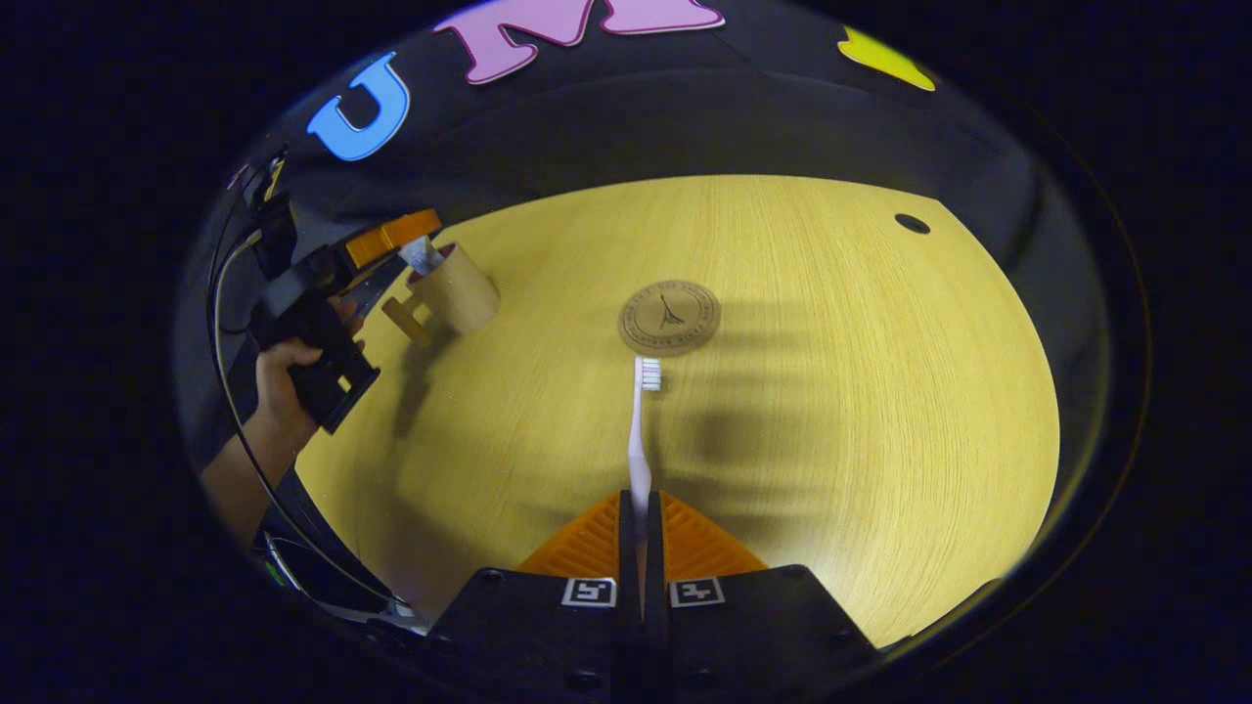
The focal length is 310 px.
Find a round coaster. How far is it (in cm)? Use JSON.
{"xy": [669, 317], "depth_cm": 29.3}
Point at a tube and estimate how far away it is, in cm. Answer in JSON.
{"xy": [423, 257], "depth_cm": 28.6}
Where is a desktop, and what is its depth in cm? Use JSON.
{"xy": [881, 391], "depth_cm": 19.1}
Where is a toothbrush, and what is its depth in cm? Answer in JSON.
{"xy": [640, 468], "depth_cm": 15.1}
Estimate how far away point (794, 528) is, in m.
0.163
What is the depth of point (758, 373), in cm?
23.7
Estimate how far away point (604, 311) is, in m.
0.321
